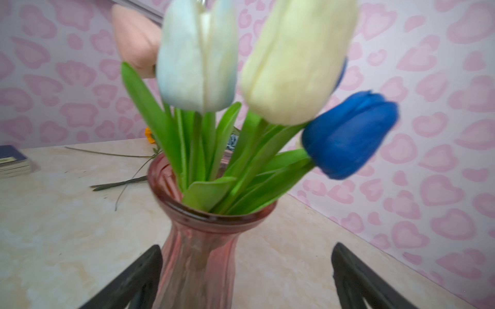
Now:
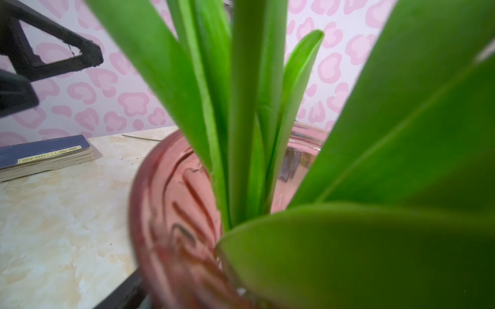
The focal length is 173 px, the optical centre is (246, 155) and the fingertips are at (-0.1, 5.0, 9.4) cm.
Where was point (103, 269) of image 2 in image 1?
[54, 277]
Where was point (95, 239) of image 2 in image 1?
[40, 251]
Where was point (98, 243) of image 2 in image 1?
[44, 254]
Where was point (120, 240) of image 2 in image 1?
[71, 250]
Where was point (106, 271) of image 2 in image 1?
[58, 278]
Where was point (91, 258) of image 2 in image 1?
[38, 268]
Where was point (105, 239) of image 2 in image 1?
[53, 250]
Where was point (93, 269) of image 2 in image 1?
[42, 278]
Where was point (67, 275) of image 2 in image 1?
[12, 285]
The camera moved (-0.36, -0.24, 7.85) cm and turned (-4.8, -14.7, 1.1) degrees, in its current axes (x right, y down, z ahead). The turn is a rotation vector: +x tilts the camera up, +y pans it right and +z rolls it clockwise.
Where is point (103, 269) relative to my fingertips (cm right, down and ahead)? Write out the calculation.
Same point in image 1: (54, 277)
Lens distortion: small
Without the rotation = (54, 277) rotated by (4.8, 14.7, -1.1) degrees = (140, 238)
Disparity in x = 140 − 103 = 37 px
Pixels from centre = 140 − 246 = -106 px
Depth = (focal length × move right − pixels from centre × move ahead) / disparity = (173 × (-0.36) − (-106) × 7.85) / 37 = (-62.28 − (-832.1)) / 37 = 769.82 / 37 = 20.8 cm
Right of the camera ≈ -17.2 cm
Down from the camera ≈ 13.0 cm
Offset = (right, down, depth) − fingertips = (-17.2, 13.0, 20.8) − (-0.1, 5.0, 9.4) = (-17.1, 8.0, 11.4) cm
Between the fingers? no
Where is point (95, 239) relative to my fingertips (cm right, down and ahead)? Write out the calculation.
Same point in image 1: (40, 251)
Lens distortion: small
Without the rotation = (40, 251) rotated by (4.8, 14.7, -1.1) degrees = (130, 218)
Disparity in x = 130 − 95 = 35 px
Pixels from centre = 130 − 246 = -116 px
Depth = (focal length × move right − pixels from centre × move ahead) / disparity = (173 × (-0.36) − (-116) × 7.85) / 35 = (-62.28 − (-910.6)) / 35 = 848.32 / 35 = 24.2 cm
Right of the camera ≈ -21.2 cm
Down from the camera ≈ 11.1 cm
Offset = (right, down, depth) − fingertips = (-21.2, 11.1, 24.2) − (-0.1, 5.0, 9.4) = (-21.1, 6.1, 14.8) cm
Between the fingers? no
